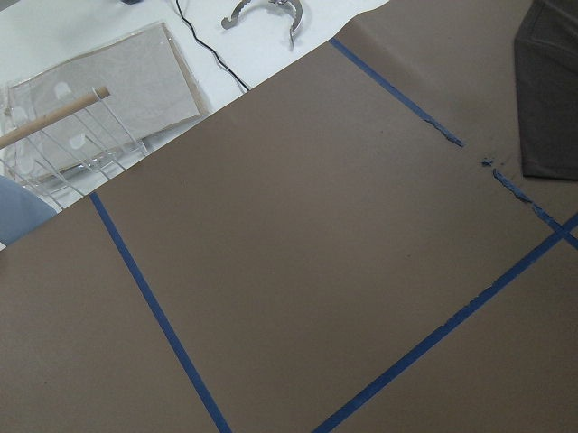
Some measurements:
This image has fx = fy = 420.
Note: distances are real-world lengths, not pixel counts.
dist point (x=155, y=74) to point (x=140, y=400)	57.0 centimeters
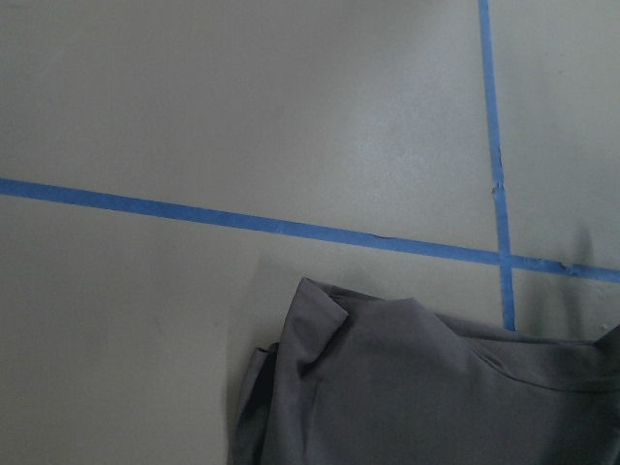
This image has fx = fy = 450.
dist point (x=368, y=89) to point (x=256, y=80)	8.7 centimeters
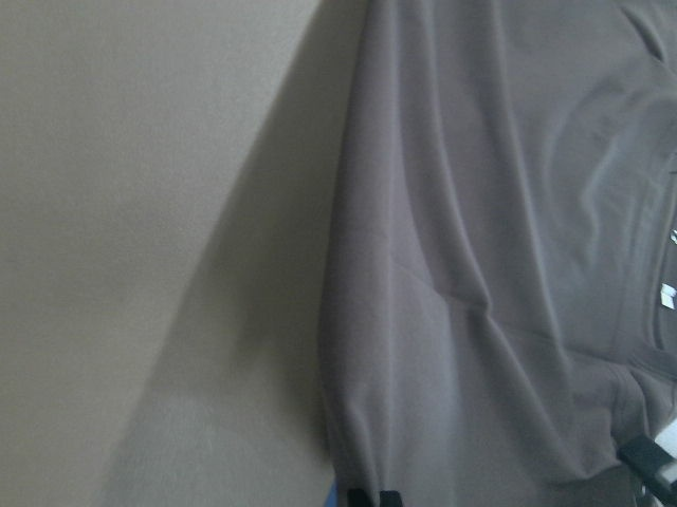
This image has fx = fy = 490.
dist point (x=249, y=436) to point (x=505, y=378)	14.6 centimeters
